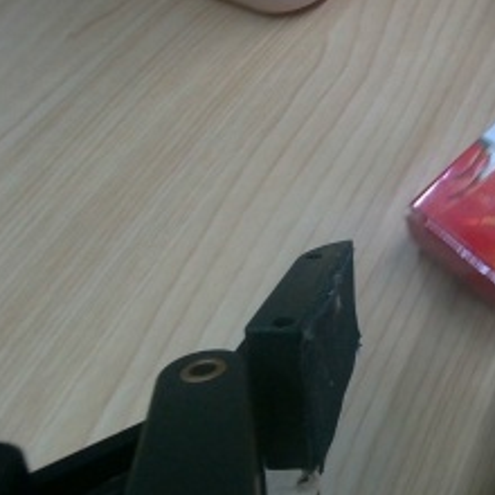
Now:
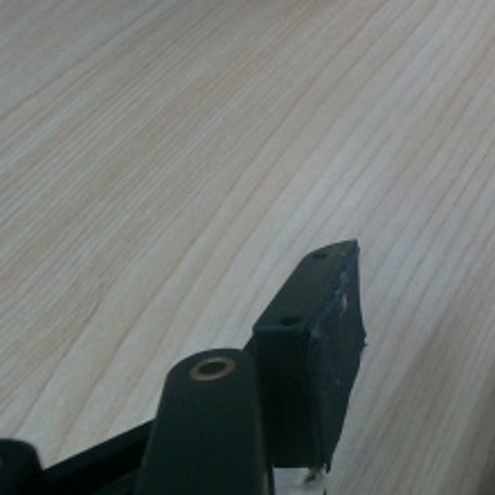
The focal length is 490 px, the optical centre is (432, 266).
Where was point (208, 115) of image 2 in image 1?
[118, 232]
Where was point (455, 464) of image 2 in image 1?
out of view
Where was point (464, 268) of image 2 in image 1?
[417, 413]
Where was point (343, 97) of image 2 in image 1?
[270, 199]
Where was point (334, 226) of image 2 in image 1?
hidden
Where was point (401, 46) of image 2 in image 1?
[333, 128]
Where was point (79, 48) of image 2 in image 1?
out of view
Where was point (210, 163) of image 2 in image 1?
[123, 294]
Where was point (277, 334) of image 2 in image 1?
on the gripper
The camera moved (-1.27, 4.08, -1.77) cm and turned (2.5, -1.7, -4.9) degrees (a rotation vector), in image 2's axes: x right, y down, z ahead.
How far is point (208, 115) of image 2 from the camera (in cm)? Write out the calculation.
Match in image 1: (118, 232)
Lens distortion: small
With the camera's turn undone = (118, 232) rotated by (-2.5, 1.7, 4.9) degrees = (142, 228)
Shift in y = 228 - 115 = 113 px
Pixels from centre = 228 - 266 = -38 px
Depth = (focal length * move down - pixels from centre * move ahead) / shift = (490 * 4.08 - (-38) * (-1.77)) / 113 = (1999.2 - 67.26) / 113 = 1931.94 / 113 = 17.1 cm
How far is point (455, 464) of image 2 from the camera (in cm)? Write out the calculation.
Match in image 1: out of view, so can't triangulate
Depth by eye ≈ 11.5 cm
